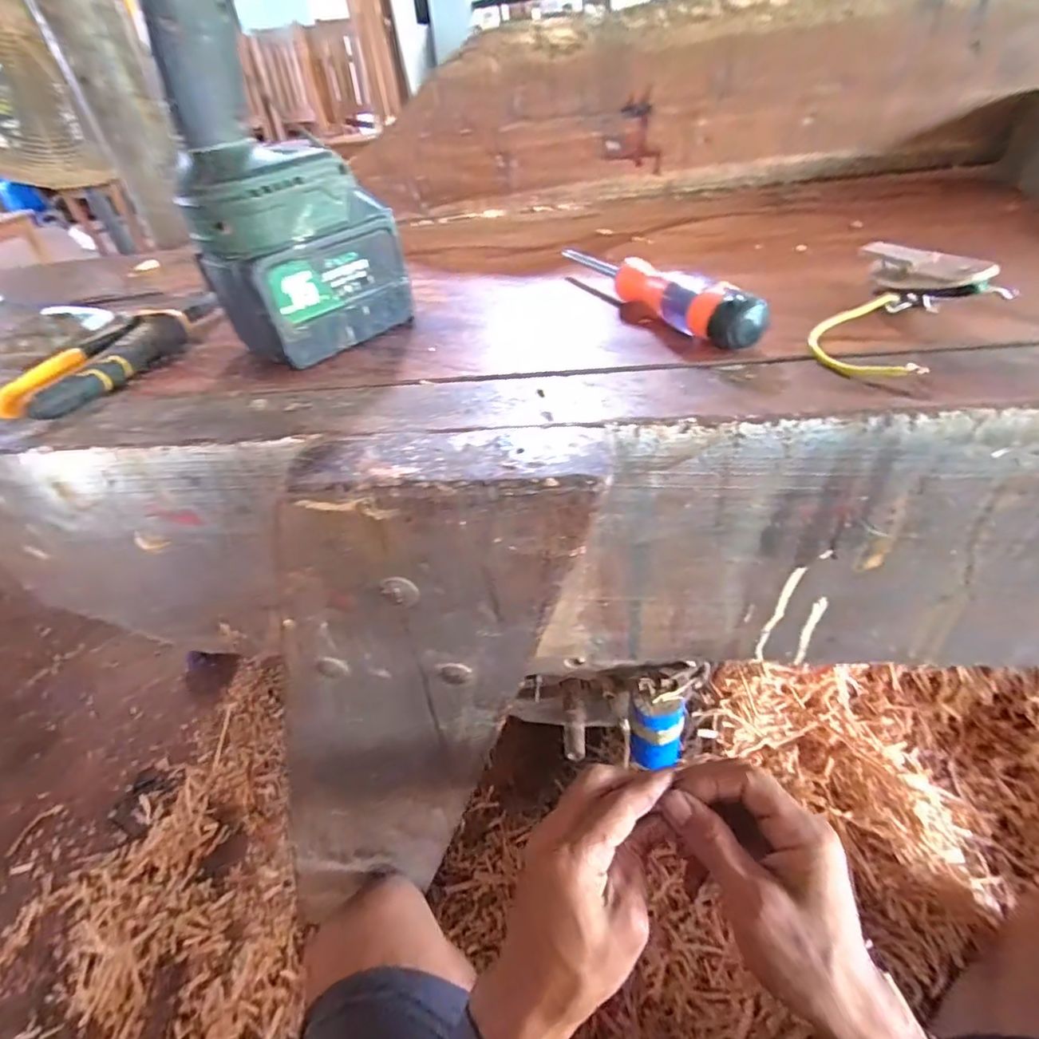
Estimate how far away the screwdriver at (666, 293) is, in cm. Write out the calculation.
Edges: (562, 253), (766, 332)
Actual span parallel to the image plane ≈ 13.5 cm
Span in the image = √((766 - 562)² + (332 - 253)²) = 219 px
Focal length ≈ 530 px
Depth = focal length × actual span / span in the image = 530 × 13.5 / 219 = 32.7 cm
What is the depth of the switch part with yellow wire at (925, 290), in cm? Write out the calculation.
Edges: (808, 346), (1016, 293)
Actual span parallel to the image plane ≈ 11.1 cm
Span in the image = √((1016 - 808)² + (346 - 293)²) = 215 px
Depth = focal length × actual span / span in the image = 530 × 11.1 / 215 = 27.4 cm
